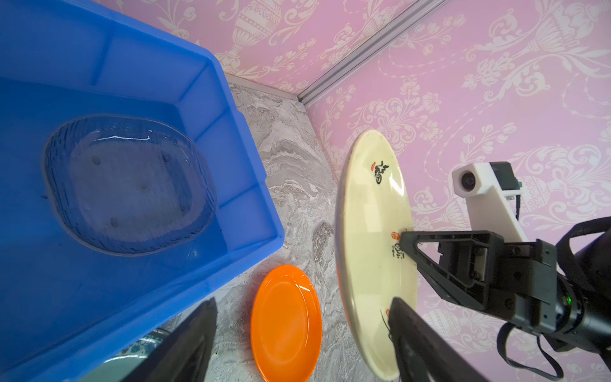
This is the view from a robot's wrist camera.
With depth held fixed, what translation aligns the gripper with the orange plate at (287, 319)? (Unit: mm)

Left by 24 millimetres and down by 234 millimetres

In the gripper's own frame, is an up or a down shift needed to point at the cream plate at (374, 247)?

Down

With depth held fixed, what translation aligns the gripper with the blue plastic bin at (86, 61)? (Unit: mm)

Left by 206 millimetres and up by 97 millimetres

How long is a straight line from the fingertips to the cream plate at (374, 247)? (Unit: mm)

Roughly 93 millimetres

